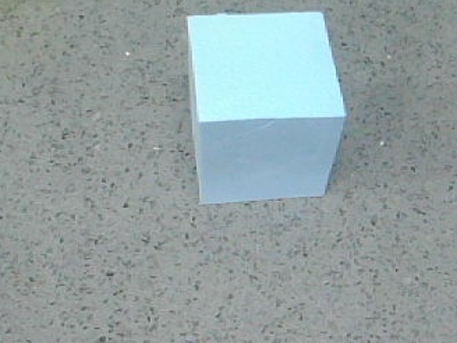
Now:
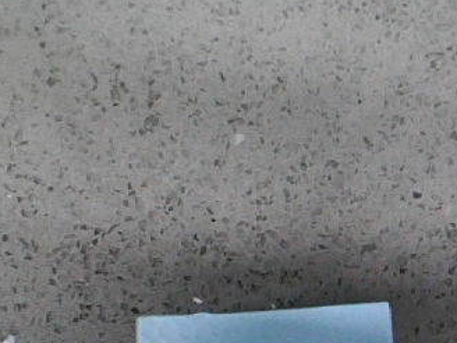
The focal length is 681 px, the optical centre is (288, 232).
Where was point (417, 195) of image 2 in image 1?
[343, 44]
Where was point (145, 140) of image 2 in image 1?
[175, 19]
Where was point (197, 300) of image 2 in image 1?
hidden
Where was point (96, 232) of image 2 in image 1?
[148, 62]
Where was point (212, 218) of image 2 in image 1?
hidden
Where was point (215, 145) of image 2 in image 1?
hidden
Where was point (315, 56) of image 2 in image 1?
out of view
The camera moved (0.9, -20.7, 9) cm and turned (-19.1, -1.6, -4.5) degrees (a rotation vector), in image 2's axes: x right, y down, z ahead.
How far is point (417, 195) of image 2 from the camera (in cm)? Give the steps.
Same point in image 1: (343, 44)
Lens distortion: small
With the camera's turn undone = (343, 44) rotated by (19.1, 1.6, 4.5) degrees = (400, -230)
Parallax in y = -230 - 195 = -425 px
Pixels from centre = -230 - 232 = -462 px
Depth = (focal length · move down - pixels from centre · move ahead) / parallax = (681 · (-20.7) - (-462) · 9) / (-425) = (-14096.7 - (-4158)) / (-425) = -9938.7 / (-425) = 23.4 cm
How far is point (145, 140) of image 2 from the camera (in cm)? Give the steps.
Same point in image 1: (175, 19)
Lens distortion: small
With the camera's turn undone = (175, 19) rotated by (19.1, 1.6, 4.5) degrees = (205, -279)
Parallax in y = -279 - 140 = -419 px
Pixels from centre = -279 - 232 = -511 px
Depth = (focal length · move down - pixels from centre · move ahead) / parallax = (681 · (-20.7) - (-511) · 9) / (-419) = (-14096.7 - (-4599)) / (-419) = -9497.7 / (-419) = 22.7 cm
